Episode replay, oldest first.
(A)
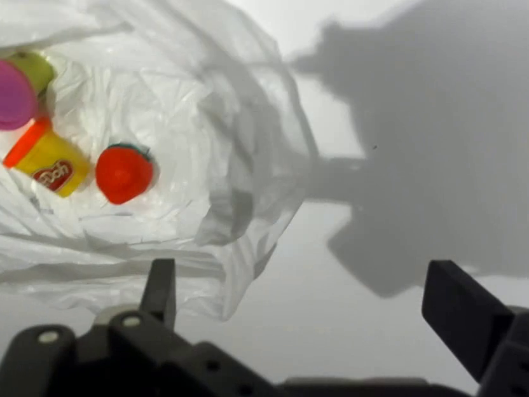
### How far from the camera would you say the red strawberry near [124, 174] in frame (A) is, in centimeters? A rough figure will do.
36 centimetres.

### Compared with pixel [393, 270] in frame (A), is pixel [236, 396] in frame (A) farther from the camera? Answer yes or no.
No.

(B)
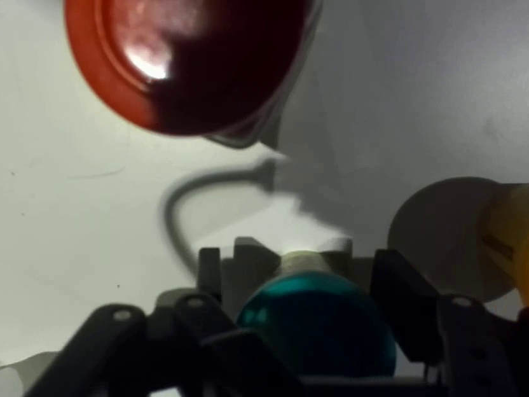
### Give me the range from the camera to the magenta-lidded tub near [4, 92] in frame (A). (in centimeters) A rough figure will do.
32 centimetres.

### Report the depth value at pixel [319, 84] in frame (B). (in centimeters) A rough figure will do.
18 centimetres.

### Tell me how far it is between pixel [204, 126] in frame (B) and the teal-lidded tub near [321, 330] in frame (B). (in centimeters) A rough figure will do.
8 centimetres.

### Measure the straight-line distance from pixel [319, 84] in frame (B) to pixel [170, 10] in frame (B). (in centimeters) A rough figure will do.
11 centimetres.

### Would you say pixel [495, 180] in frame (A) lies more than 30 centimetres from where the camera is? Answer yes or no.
Yes.

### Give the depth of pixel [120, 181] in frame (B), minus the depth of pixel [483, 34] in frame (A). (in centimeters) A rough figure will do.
-15 centimetres.

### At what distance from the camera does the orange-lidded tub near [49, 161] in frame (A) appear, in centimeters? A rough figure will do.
36 centimetres.

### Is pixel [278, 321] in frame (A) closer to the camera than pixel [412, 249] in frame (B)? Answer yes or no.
No.

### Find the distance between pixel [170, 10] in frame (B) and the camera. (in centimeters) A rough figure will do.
8 centimetres.

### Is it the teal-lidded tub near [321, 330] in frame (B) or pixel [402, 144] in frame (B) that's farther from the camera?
Pixel [402, 144] in frame (B).

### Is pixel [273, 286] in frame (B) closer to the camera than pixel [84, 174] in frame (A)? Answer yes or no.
Yes.

